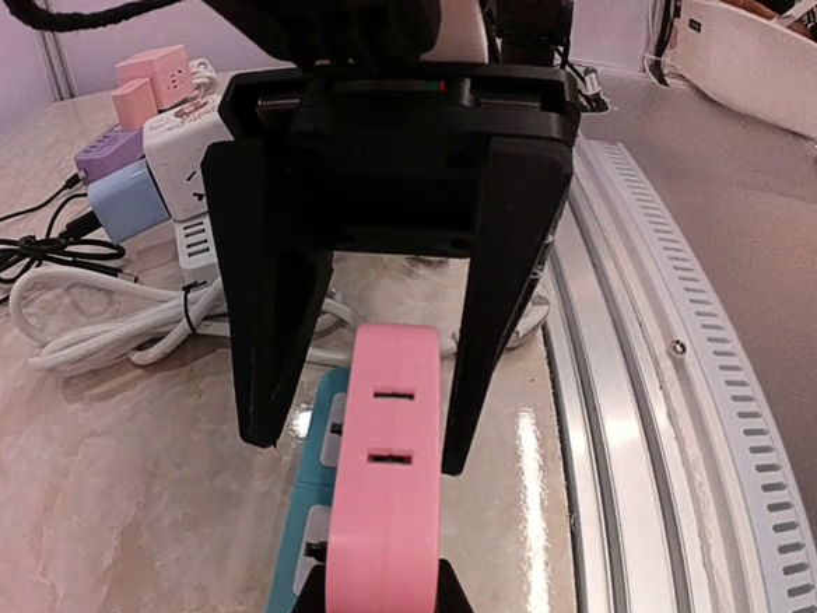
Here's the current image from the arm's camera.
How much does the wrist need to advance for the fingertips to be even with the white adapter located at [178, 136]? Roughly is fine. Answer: Still 21 cm.
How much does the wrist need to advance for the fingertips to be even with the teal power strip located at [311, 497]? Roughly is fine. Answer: Still 6 cm.
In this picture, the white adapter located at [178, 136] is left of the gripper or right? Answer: Pretty sure it's left.
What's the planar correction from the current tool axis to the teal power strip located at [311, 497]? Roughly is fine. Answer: It's 2 cm to the left and 3 cm down in the gripper's frame.
